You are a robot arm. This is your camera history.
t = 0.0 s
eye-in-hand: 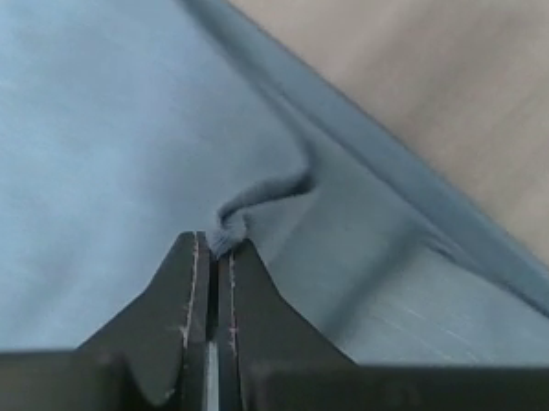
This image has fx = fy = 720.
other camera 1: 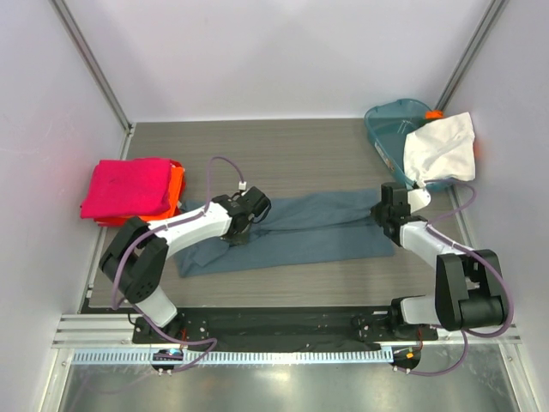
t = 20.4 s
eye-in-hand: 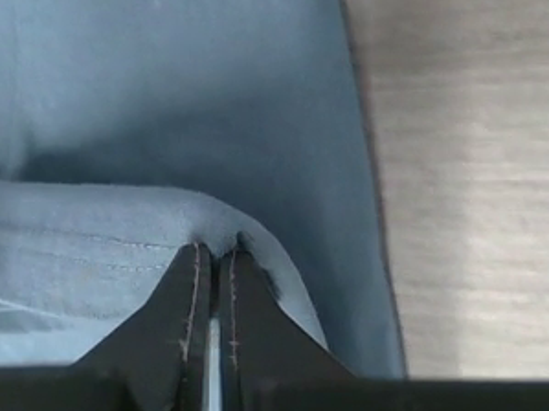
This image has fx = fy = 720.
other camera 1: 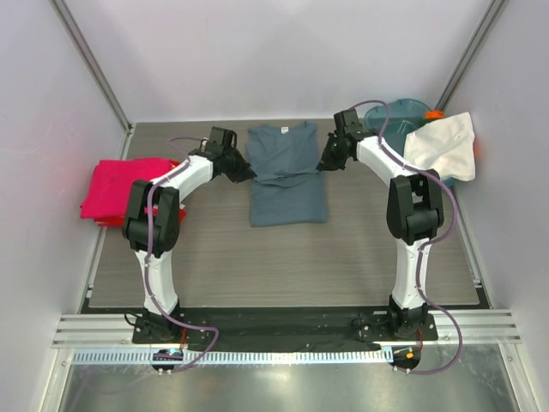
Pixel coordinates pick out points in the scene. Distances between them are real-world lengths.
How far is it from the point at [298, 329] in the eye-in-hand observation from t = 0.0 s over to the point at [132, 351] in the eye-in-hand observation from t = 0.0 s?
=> Approximately 2.2 cm.
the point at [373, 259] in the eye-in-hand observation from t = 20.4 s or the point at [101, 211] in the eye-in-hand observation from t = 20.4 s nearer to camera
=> Should be the point at [101, 211] in the eye-in-hand observation from t = 20.4 s.
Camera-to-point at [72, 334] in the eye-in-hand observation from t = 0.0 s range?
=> Maybe 21.4 cm.
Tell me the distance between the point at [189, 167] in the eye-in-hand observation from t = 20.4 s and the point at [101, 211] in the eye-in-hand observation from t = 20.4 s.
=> Somewhere around 4.2 cm.
